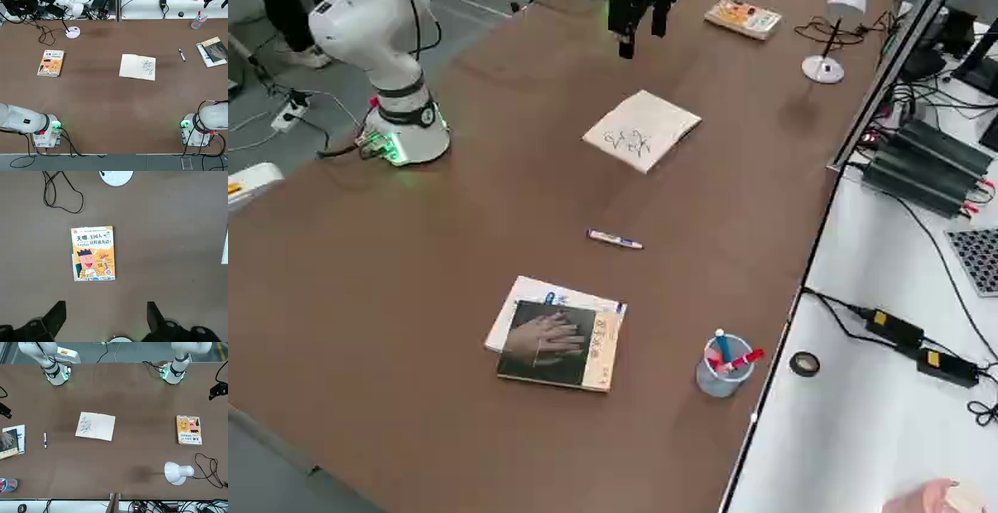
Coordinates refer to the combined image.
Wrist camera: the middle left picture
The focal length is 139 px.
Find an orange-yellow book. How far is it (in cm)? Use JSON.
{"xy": [93, 253], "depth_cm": 59.9}
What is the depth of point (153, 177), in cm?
56.1
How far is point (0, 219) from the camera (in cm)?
59.6
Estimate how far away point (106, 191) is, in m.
0.573
